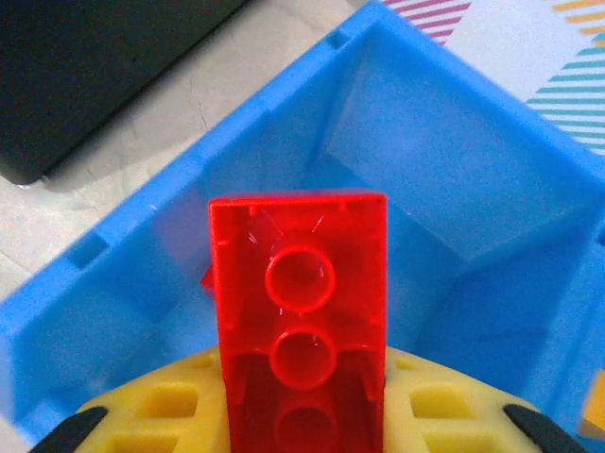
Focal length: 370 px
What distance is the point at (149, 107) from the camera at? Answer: 27.0 cm
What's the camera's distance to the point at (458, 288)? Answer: 23.9 cm
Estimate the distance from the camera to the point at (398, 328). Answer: 23.4 cm
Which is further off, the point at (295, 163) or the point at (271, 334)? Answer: the point at (295, 163)
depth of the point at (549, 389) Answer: 12.3 cm
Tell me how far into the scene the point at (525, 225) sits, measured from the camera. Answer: 19.6 cm
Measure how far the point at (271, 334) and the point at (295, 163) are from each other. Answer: 16.3 cm
